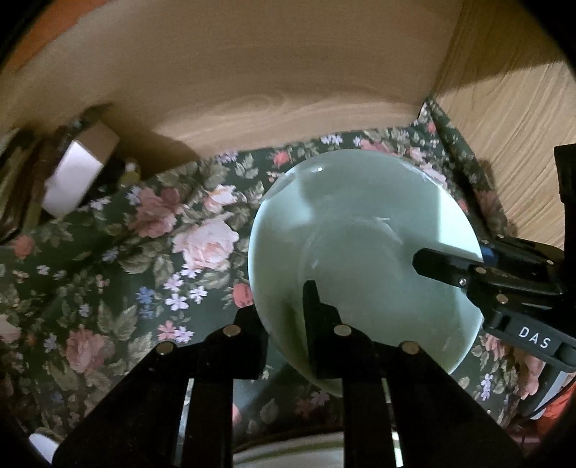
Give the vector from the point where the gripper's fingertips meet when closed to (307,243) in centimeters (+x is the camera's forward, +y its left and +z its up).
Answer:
(1.2, -1.3, 2.7)

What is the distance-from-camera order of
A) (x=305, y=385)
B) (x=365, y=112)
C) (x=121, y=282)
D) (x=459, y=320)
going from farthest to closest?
(x=365, y=112), (x=121, y=282), (x=305, y=385), (x=459, y=320)

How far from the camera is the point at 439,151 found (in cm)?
27.5

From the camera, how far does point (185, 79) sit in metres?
0.147

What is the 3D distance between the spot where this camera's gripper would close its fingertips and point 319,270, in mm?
26

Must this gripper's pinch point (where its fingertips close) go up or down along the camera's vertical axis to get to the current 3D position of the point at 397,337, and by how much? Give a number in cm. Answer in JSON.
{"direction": "down", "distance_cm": 3.6}

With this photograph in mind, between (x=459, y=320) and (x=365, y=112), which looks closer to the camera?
(x=459, y=320)

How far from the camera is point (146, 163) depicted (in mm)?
197

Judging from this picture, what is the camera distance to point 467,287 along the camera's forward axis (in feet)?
0.296

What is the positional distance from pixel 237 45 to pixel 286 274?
193mm

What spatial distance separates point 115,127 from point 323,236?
21.7 cm

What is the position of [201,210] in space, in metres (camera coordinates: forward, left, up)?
(0.196, 0.081, 0.021)

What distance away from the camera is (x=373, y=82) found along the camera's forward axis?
217 millimetres

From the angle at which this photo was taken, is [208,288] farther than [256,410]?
Yes

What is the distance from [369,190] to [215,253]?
12.5cm

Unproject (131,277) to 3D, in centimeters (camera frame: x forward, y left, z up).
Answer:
(14.8, 13.0, -3.8)

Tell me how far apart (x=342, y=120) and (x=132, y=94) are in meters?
0.248

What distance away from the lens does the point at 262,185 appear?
8.70 inches

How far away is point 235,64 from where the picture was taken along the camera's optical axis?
0.508 ft

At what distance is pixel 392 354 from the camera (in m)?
0.064

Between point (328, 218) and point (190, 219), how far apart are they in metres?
0.122

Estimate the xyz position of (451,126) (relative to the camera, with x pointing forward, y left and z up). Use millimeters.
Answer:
(224, -235, 152)

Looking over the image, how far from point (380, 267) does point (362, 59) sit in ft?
0.746

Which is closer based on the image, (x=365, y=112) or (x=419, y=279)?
(x=419, y=279)

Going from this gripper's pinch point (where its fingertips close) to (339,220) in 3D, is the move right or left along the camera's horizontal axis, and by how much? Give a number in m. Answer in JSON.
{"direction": "right", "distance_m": 0.037}

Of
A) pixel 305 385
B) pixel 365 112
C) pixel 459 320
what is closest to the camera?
pixel 459 320

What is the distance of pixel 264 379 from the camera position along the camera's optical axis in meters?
0.122
